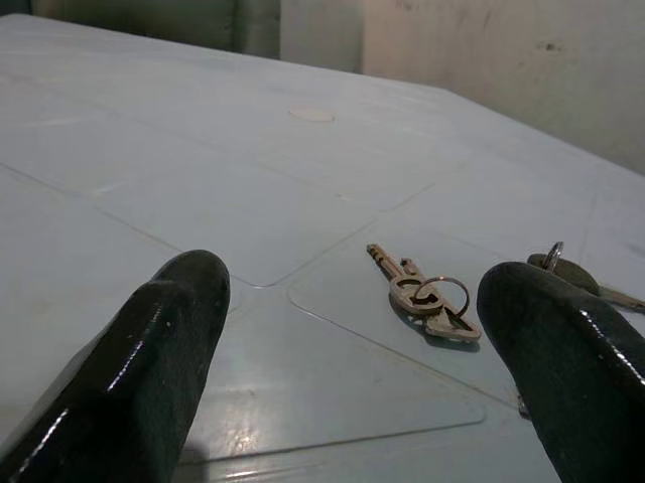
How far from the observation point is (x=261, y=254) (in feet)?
0.648

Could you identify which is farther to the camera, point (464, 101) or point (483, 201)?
point (464, 101)

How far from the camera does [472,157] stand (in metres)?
0.418

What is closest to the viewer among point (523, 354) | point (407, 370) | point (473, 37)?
point (523, 354)

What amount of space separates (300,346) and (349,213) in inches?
4.58

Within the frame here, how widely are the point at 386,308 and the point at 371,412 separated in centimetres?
5.5

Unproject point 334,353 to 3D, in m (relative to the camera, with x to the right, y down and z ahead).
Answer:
(0.003, 0.041, 0.153)

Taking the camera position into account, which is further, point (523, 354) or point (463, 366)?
point (463, 366)

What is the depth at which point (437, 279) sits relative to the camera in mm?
182

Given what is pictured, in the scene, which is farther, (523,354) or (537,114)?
(537,114)

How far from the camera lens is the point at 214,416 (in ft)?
0.399

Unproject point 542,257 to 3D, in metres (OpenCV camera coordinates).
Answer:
(0.123, 0.008, 0.233)

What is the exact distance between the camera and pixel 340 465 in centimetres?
11.6

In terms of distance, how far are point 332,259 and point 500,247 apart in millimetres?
113

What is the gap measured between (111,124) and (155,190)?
0.377 feet

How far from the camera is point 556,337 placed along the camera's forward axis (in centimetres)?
7.4

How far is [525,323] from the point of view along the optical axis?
0.084 meters

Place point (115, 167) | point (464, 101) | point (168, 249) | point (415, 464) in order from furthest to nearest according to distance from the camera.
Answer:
point (464, 101) → point (115, 167) → point (168, 249) → point (415, 464)

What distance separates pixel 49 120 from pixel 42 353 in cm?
22.8

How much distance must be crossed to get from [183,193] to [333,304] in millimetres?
114

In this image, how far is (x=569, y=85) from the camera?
845mm

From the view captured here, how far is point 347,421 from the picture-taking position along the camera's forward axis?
129mm

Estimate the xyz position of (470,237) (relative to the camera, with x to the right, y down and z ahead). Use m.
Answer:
(0.088, -0.003, 0.253)
